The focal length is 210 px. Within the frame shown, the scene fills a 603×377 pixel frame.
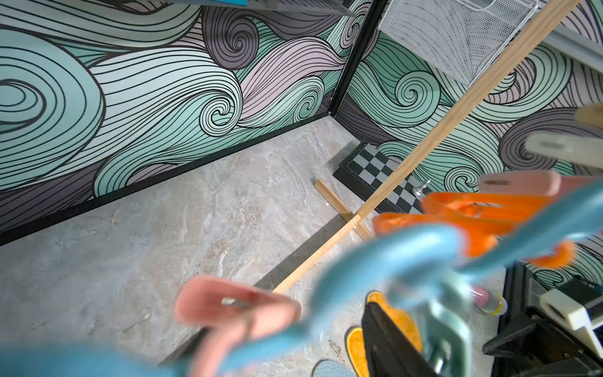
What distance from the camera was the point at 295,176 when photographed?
1.879 ft

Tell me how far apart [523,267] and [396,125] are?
1.795 feet

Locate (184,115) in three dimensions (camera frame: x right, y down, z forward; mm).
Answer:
(-237, -150, 441)

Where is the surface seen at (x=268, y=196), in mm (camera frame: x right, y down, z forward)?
(-70, 10, 510)

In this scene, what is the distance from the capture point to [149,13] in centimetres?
30.5

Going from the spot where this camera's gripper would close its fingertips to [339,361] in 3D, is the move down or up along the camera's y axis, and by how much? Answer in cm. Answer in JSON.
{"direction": "down", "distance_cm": 21.6}

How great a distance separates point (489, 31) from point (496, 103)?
0.177 meters

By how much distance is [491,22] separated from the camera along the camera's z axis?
0.442 metres

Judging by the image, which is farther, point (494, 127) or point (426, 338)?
point (494, 127)

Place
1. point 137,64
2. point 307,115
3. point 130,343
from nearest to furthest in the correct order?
1. point 130,343
2. point 137,64
3. point 307,115

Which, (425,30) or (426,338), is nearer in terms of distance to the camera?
(426,338)

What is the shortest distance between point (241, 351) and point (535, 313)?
477mm

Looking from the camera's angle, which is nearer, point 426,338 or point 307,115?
point 426,338

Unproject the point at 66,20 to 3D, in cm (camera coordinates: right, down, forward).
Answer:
(-28.1, -19.5, 25.5)

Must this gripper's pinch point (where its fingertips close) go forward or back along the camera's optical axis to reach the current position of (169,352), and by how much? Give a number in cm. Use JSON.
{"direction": "forward", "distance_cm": 20.4}

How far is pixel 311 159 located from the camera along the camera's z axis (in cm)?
63.2

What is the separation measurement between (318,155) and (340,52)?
324 mm

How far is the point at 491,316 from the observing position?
0.493 meters

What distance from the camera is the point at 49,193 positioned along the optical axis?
0.351m

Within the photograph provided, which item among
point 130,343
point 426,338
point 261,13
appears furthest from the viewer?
point 261,13

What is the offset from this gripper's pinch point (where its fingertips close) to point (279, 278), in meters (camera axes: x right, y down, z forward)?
(-0.035, 0.105, 0.309)

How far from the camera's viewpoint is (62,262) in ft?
1.059

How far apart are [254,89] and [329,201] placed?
32.8 centimetres

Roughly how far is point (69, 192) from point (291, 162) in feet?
1.496

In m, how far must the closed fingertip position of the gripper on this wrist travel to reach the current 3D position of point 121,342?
0.345

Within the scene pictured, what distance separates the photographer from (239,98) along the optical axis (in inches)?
20.26

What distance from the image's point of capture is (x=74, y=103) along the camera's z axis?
0.306 meters
